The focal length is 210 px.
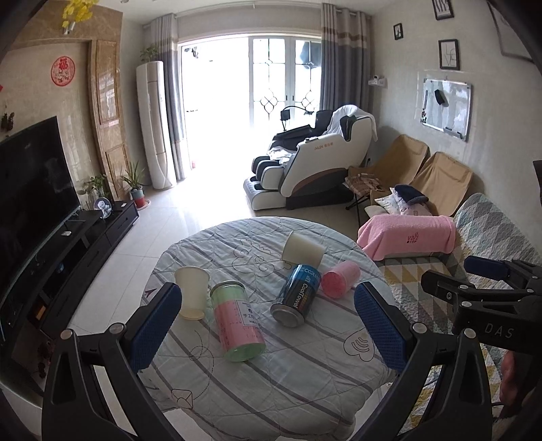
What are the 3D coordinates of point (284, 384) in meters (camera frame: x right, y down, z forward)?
(0.028, 0.251, 0.254)

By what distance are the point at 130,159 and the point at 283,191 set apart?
1.877 meters

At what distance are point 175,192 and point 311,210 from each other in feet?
5.463

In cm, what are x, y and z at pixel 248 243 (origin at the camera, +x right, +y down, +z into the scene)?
(-4.8, 5.3, 54.9)

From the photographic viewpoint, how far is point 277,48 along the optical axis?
6.812ft

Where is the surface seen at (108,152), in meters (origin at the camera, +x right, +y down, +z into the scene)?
(-1.654, -0.745, 1.631)

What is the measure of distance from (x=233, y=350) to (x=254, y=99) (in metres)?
2.951

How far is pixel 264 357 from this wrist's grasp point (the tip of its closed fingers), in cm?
25.2

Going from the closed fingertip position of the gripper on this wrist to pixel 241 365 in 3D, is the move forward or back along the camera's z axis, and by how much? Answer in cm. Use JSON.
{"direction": "forward", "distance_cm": 15.3}

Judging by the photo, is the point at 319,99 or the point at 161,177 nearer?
the point at 319,99

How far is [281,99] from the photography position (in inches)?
98.76

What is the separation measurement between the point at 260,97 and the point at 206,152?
123.6cm

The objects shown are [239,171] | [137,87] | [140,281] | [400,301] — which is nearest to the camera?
[400,301]

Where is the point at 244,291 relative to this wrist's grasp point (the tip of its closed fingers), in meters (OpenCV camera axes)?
(-0.040, 0.089, 0.234)

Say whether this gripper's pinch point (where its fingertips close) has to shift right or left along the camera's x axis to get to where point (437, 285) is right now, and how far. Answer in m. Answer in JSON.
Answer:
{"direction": "right", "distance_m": 0.129}

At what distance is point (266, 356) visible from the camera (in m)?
0.300

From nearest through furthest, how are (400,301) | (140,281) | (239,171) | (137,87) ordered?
1. (400,301)
2. (140,281)
3. (137,87)
4. (239,171)

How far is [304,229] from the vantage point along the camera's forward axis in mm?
598

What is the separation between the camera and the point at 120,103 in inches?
63.90

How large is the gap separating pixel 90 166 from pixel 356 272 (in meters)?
2.331

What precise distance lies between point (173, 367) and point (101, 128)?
2.254 metres

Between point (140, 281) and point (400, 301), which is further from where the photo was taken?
point (140, 281)

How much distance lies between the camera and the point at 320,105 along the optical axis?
2265 mm

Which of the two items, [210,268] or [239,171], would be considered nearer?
[210,268]

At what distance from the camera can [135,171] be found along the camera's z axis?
1987 millimetres

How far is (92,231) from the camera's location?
53.03 inches

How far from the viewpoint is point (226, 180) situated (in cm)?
269.3
